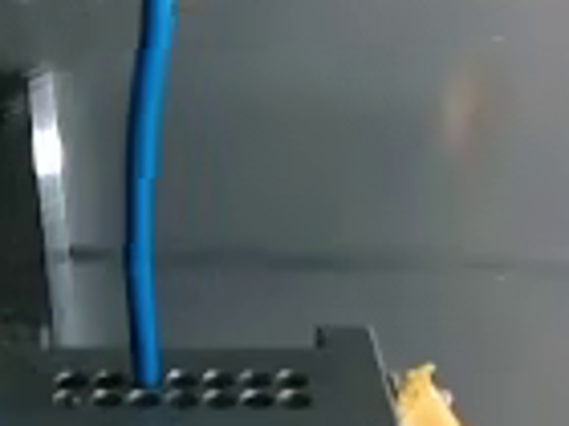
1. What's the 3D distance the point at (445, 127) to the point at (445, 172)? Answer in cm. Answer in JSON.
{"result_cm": 1.1}
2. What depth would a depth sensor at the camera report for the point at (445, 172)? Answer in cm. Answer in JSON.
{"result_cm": 29.9}
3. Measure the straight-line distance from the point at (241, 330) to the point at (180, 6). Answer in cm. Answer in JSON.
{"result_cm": 8.4}
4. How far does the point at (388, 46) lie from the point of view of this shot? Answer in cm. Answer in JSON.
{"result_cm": 29.4}
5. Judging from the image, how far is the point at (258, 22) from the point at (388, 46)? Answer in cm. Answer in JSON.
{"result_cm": 3.1}
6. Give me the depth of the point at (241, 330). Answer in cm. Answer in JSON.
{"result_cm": 31.4}
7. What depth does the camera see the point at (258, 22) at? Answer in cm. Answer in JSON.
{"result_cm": 29.6}
